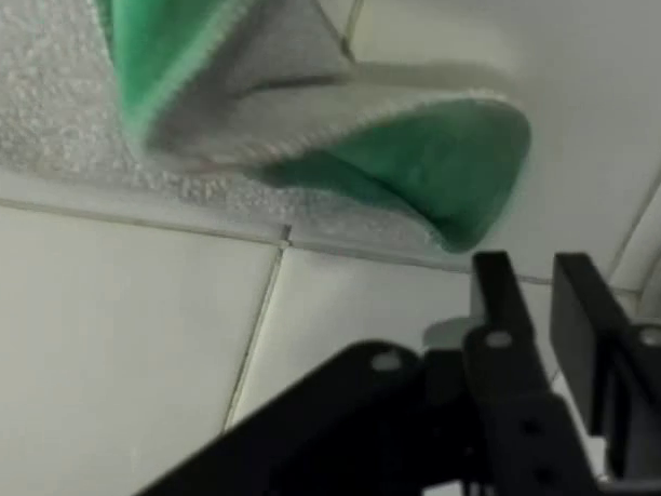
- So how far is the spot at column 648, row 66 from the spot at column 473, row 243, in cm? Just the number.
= 7.2
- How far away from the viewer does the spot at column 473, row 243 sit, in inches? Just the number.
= 9.2
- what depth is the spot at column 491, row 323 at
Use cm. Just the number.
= 13.4
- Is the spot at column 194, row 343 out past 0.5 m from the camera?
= No
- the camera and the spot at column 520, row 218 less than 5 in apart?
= No
